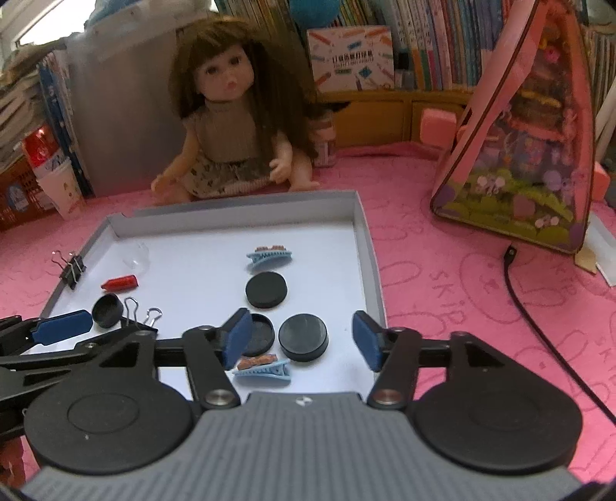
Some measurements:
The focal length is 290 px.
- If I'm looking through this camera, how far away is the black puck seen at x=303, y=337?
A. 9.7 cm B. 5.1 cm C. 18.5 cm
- C
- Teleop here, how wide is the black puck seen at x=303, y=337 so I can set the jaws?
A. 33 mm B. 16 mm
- A
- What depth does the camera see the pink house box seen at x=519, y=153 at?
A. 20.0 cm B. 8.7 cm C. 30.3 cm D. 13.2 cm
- A
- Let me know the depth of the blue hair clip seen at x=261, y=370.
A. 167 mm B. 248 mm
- A
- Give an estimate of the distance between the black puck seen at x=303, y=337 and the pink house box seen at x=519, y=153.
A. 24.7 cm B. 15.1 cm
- A
